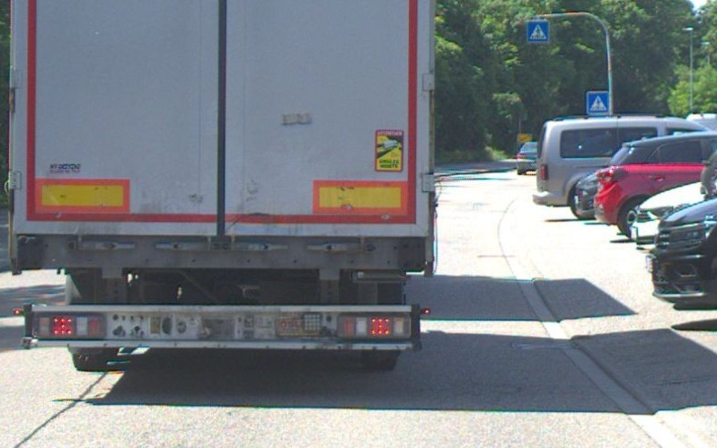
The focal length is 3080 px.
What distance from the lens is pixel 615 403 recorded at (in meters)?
18.7

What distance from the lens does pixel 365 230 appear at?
20374 millimetres

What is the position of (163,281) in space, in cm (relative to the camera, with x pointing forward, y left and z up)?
(2045, 130, -38)

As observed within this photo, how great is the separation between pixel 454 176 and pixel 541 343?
22.2ft

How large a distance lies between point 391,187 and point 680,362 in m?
4.47

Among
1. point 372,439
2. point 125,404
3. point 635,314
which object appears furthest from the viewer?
point 635,314

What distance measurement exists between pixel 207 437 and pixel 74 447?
2.77 ft

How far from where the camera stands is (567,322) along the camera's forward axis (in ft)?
88.4

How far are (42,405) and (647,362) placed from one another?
523 cm

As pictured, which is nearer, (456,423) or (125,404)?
(456,423)

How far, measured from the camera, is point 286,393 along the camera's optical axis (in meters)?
19.3

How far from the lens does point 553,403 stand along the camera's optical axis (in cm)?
1867

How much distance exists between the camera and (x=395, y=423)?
1718 cm

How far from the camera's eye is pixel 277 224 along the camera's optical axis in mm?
17954

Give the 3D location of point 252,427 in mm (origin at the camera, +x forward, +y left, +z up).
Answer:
(17184, 592, -1131)

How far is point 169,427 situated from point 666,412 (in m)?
3.13

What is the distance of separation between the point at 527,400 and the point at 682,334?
5.84 metres

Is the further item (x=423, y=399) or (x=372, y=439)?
(x=423, y=399)

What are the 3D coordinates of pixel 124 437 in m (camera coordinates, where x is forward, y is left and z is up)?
(16.25, 1.23, -1.12)

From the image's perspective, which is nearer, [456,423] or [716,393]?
[456,423]

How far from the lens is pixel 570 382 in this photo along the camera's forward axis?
2048 centimetres

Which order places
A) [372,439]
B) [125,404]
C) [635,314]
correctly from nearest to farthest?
[372,439], [125,404], [635,314]

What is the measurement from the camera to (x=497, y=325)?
26478 mm
